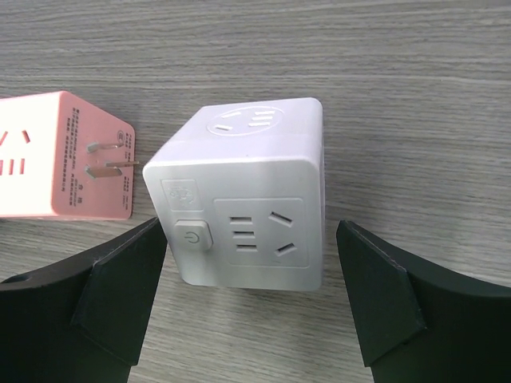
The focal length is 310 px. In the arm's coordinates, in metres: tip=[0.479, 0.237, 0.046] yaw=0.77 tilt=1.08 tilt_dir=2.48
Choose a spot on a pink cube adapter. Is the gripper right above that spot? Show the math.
Pink cube adapter: at (56, 159)
Where the gripper would land: (250, 228)
Gap right in the image ≈ -0.081 m
Gap up in the image ≈ 0.028 m
Image right, in the arm's axes = (cos(yaw), sin(yaw)) = (cos(0.77), sin(0.77)) = (0.718, 0.696)
Image up, in the arm's axes = (-sin(yaw), cos(yaw)) = (-0.696, 0.718)
Move = gap right × image right + gap up × image up = -0.081 × (0.718, 0.696) + 0.028 × (-0.696, 0.718) = (-0.078, -0.036) m
Target = tip + move = (0.479, 0.237) + (-0.078, -0.036) = (0.401, 0.201) m
Distance to move = √((-0.078)² + (-0.036)²) = 0.086 m
Lined up (within 0.02 m)? 0.086 ≥ 0.02, so no
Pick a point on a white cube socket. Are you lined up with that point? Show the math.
White cube socket: at (247, 215)
Where the gripper would land: (250, 228)
Gap right in the image ≈ 0.011 m
Gap up in the image ≈ 0.002 m
Image right, in the arm's axes = (cos(yaw), sin(yaw)) = (cos(0.77), sin(0.77)) = (0.718, 0.696)
Image up, in the arm's axes = (-sin(yaw), cos(yaw)) = (-0.696, 0.718)
Move = gap right × image right + gap up × image up = 0.011 × (0.718, 0.696) + 0.002 × (-0.696, 0.718) = (0.007, 0.009) m
Target = tip + move = (0.479, 0.237) + (0.007, 0.009) = (0.486, 0.246) m
Distance to move = √(0.007² + 0.009²) = 0.011 m
Lined up (within 0.02 m)? 0.011 < 0.02, so yes
